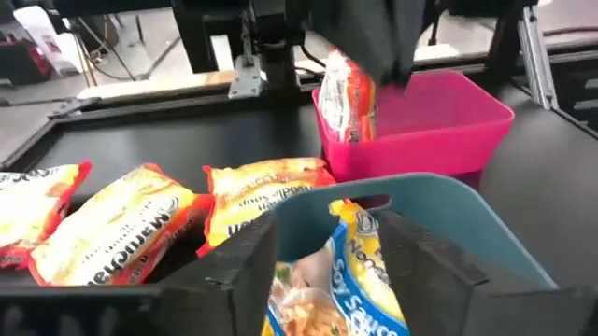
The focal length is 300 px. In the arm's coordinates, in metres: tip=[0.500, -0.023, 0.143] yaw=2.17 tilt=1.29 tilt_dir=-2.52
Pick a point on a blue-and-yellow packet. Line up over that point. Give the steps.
Blue-and-yellow packet: pixel (351, 280)
Going straight down, the gripper lands at: (335, 330)
Error right in the image ~ 0.012 m
Error up in the image ~ 0.027 m
Image right, in the arm's axes = (cos(yaw), sin(yaw)) = (cos(2.17), sin(2.17)) = (-0.564, 0.826)
Image up, in the arm's axes = (-sin(yaw), cos(yaw)) = (-0.826, -0.564)
Move = error right * image right + error up * image up = 0.012 * (-0.564, 0.826) + 0.027 * (-0.826, -0.564) = (-0.029, -0.005) m
Target = tip + move = (0.500, -0.023) + (-0.029, -0.005) = (0.471, -0.028) m
Length of the move = sqrt((-0.029)**2 + (-0.005)**2) = 0.029 m
Lined up before moving (within 0.02 m)? 0.029 >= 0.02, so no
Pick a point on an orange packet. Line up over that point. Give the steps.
Orange packet: pixel (346, 98)
Going straight down, the gripper lands at: (335, 330)
Error right in the image ~ 0.028 m
Error up in the image ~ 0.184 m
Image right, in the arm's axes = (cos(yaw), sin(yaw)) = (cos(2.17), sin(2.17)) = (-0.564, 0.826)
Image up, in the arm's axes = (-sin(yaw), cos(yaw)) = (-0.826, -0.564)
Move = error right * image right + error up * image up = 0.028 * (-0.564, 0.826) + 0.184 * (-0.826, -0.564) = (-0.168, -0.081) m
Target = tip + move = (0.500, -0.023) + (-0.168, -0.081) = (0.332, -0.104) m
Length of the move = sqrt((-0.168)**2 + (-0.081)**2) = 0.187 m
Lined up before moving (within 0.02 m)? 0.187 >= 0.02, so no
